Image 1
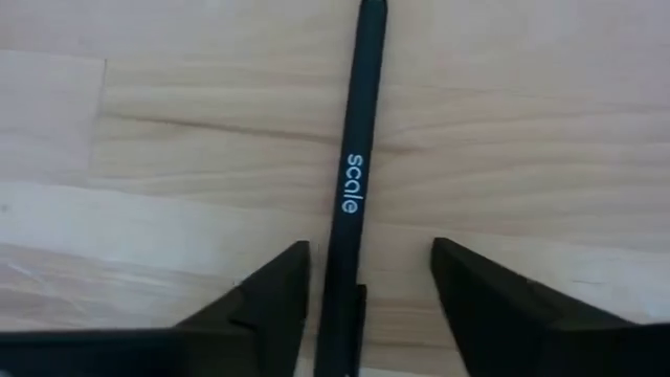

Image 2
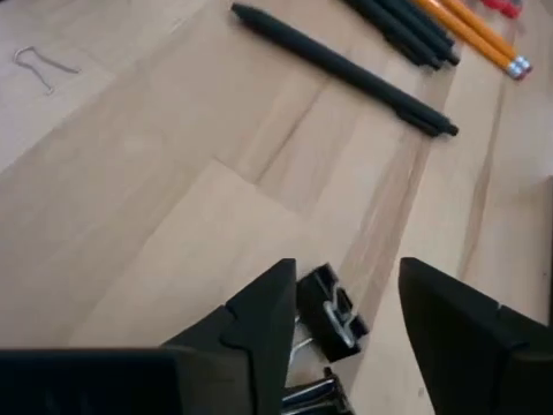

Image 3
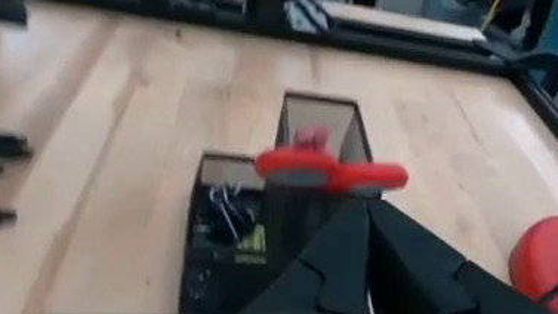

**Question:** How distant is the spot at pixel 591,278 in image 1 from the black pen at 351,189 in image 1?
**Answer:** I get 3.0 inches.

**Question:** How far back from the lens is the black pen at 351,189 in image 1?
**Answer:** 3.8 inches, roughly.

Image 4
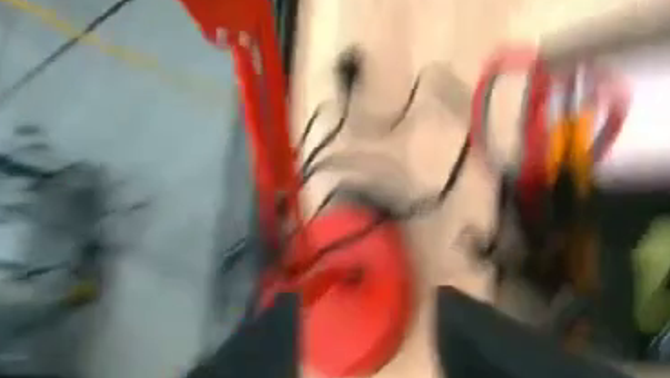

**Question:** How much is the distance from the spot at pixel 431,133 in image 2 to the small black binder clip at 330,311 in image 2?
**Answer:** It's about 5.2 inches.

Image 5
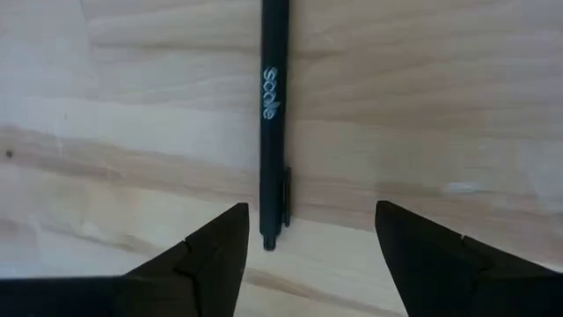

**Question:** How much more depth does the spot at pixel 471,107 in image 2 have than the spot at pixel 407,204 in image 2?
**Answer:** About 2.3 inches further away.

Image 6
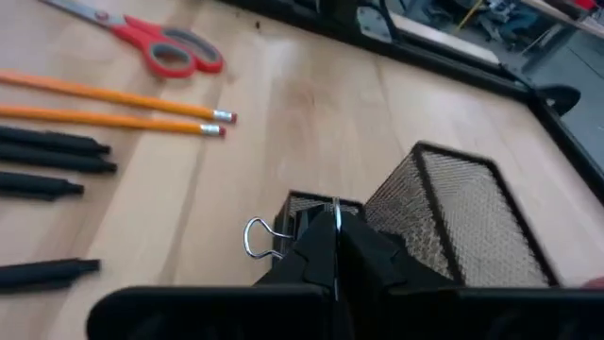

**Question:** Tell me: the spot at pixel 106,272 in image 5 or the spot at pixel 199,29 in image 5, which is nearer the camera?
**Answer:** That would be the spot at pixel 199,29 in image 5.

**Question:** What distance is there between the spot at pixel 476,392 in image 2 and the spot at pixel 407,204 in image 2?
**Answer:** It comes to 5.3 inches.

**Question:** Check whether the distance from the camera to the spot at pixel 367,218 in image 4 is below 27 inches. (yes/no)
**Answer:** Yes.

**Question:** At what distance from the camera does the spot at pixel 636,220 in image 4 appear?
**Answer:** Roughly 14.6 inches from the viewpoint.

